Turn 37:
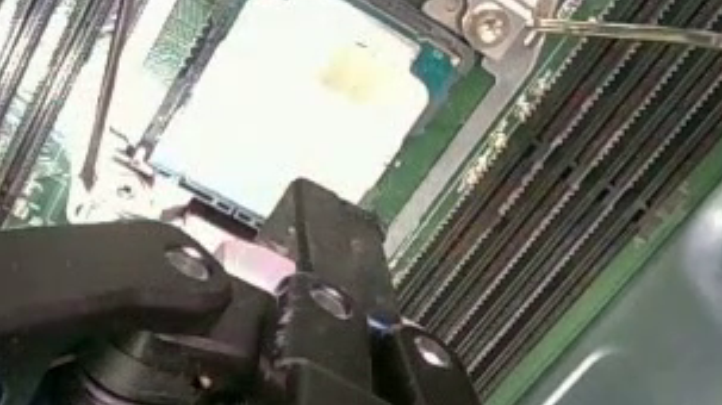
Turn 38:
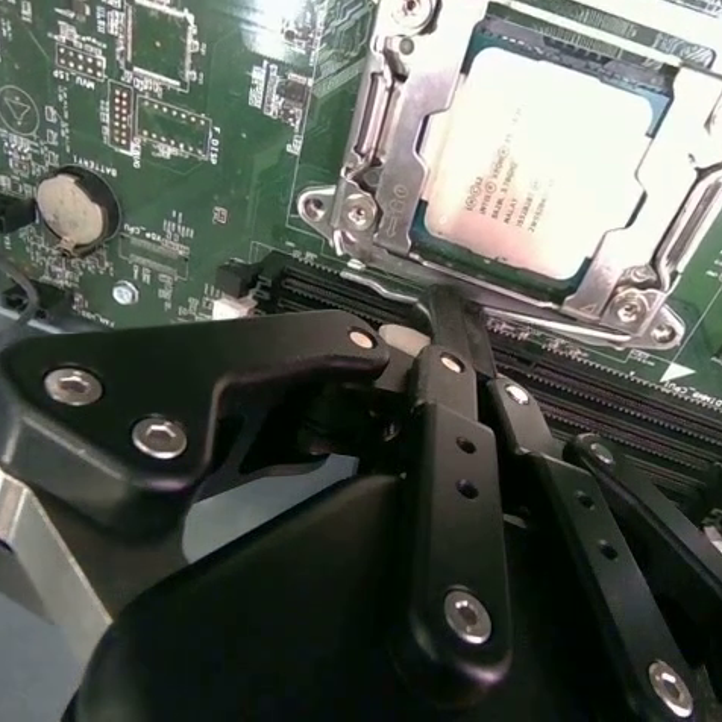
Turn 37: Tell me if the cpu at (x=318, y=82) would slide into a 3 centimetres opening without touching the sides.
No
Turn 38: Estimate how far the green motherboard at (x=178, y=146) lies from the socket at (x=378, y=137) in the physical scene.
My estimate is 5.6 centimetres.
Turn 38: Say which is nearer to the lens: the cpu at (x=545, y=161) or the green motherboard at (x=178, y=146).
The cpu is nearer the lens.
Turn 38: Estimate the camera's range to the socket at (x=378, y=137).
13.7 centimetres or so.
